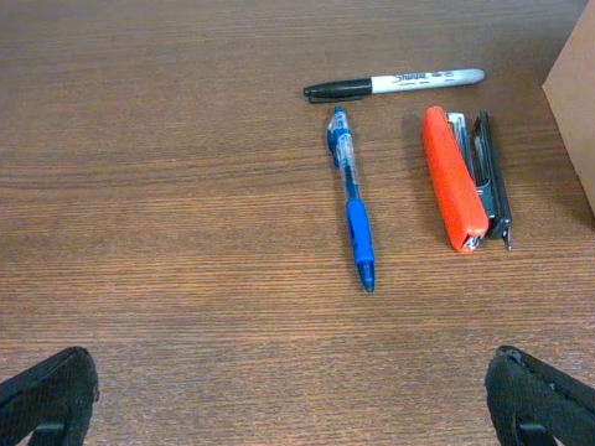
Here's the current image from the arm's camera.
- distance camera to the surface at (x=464, y=263): 22 centimetres
- camera depth of the surface at (x=167, y=423): 19 centimetres
- straight-line distance the surface at (x=83, y=182) to the surface at (x=311, y=211): 16 centimetres
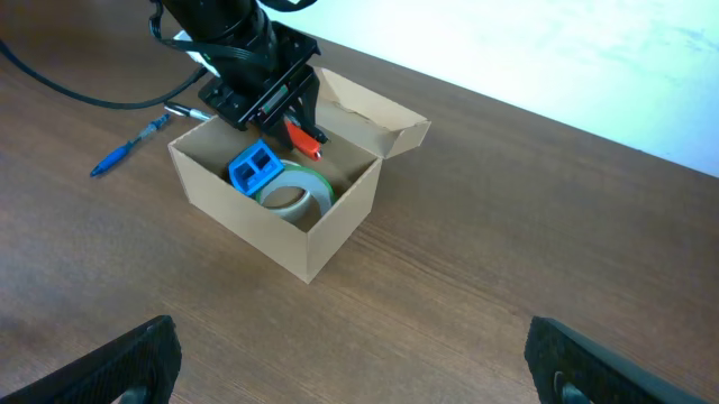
- distance camera to the surface at (x=638, y=200): 56 centimetres
- camera depth of the surface at (x=200, y=199): 44 centimetres
- straight-line distance the surface at (x=638, y=200) to the surface at (x=112, y=128): 81 centimetres
